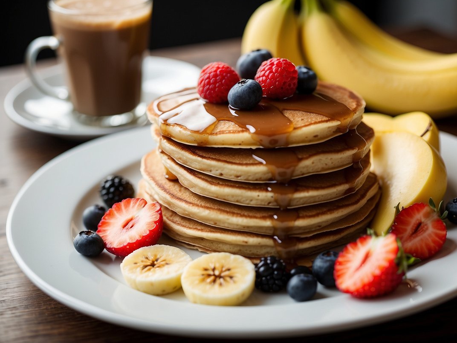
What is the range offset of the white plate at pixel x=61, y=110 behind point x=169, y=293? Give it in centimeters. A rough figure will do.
Just about 23 cm.
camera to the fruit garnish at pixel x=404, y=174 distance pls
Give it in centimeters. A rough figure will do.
About 43 cm.
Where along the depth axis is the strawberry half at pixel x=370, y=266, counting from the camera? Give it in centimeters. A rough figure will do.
Around 35 cm.
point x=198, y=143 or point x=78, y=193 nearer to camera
Point x=198, y=143 is in front.
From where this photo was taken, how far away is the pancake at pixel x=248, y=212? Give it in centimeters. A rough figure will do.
Roughly 39 cm.
